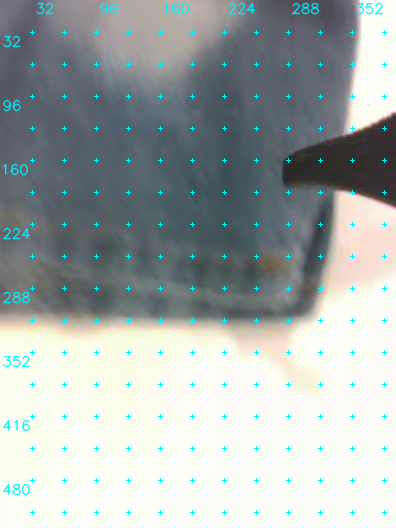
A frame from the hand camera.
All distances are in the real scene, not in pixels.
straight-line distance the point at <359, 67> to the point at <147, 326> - 14.3 centimetres
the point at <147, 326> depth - 22.4 centimetres
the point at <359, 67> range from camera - 21.6 centimetres
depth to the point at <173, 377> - 22.7 centimetres
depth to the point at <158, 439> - 23.0 centimetres
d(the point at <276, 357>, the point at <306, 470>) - 5.5 centimetres
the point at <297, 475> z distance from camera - 23.5 centimetres
